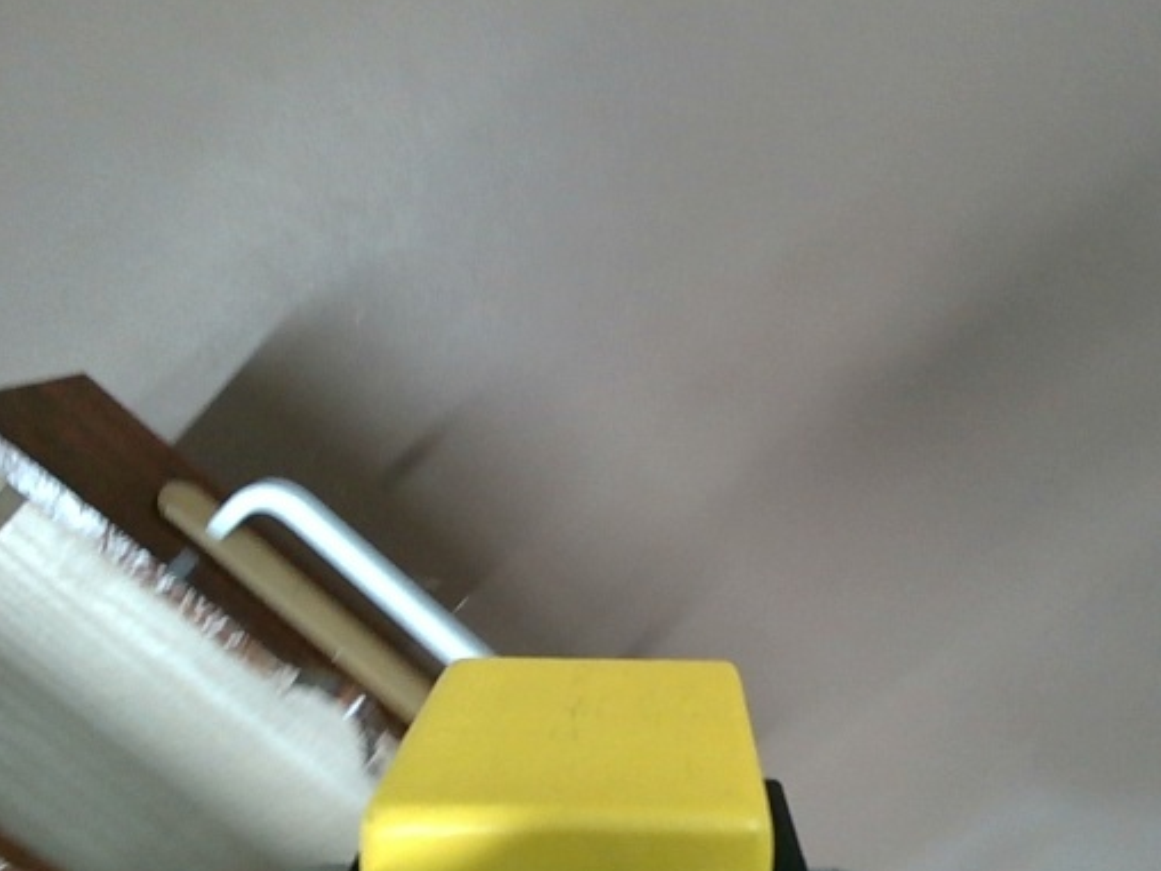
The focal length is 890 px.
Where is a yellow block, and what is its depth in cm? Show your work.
Location: (567, 833)
Opposite edges: (362, 854), (771, 854)
Size in the image = 771 - 362 = 409 px
Physical size ≈ 5.1 cm
Distance = focal length × physical size / size in the image = 890 × 5.1 / 409 = 11.1 cm
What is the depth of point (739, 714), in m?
0.135
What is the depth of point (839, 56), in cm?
43.1
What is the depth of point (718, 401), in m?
0.480
